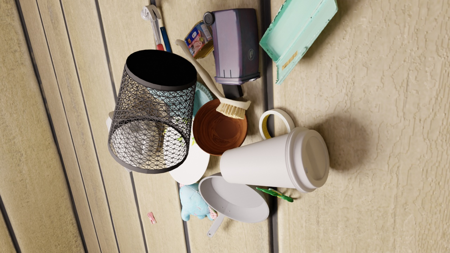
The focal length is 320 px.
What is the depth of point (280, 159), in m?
0.632
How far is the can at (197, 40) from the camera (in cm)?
83.2
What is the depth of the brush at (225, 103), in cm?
79.7
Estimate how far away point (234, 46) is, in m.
0.681
